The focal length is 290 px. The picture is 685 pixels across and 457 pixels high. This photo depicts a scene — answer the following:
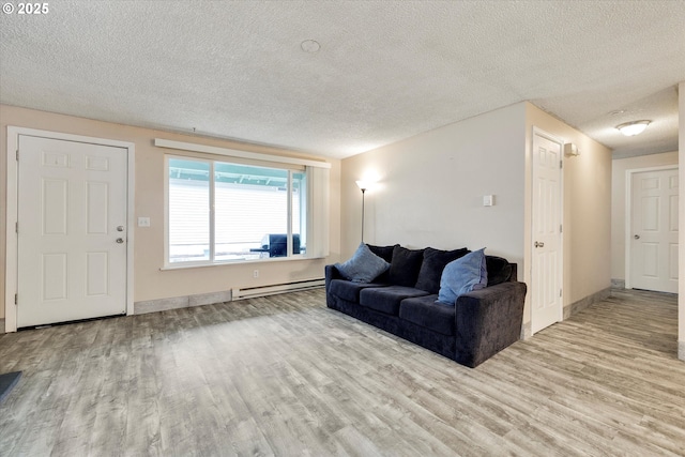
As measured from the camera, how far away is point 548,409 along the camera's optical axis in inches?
72.0

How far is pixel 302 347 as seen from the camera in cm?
278

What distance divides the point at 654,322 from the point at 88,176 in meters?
6.90

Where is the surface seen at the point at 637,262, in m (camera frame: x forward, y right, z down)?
(5.17, 5.19, 0.60)

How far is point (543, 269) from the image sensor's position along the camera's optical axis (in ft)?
10.6

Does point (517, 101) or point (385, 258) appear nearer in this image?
point (517, 101)

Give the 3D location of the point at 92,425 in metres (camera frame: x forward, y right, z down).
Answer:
(1.67, -1.42, 1.12)

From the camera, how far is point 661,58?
217 centimetres

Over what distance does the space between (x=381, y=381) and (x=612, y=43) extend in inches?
112

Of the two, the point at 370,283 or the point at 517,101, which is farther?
the point at 370,283

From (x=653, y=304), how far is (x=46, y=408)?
6.73m

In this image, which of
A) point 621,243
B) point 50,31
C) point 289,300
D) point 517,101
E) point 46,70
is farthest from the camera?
point 621,243

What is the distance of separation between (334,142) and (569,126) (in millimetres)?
3066

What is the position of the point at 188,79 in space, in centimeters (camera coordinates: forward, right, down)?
(255, -133, -129)

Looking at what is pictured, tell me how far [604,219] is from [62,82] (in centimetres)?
690

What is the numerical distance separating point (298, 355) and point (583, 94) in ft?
11.8

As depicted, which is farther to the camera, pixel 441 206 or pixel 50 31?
pixel 441 206

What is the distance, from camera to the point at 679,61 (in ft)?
7.27

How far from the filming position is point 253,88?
2.72m

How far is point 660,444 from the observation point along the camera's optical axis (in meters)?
1.54

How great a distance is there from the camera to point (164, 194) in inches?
156

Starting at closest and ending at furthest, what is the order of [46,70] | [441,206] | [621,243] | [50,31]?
1. [50,31]
2. [46,70]
3. [441,206]
4. [621,243]

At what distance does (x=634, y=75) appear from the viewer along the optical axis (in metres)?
2.42
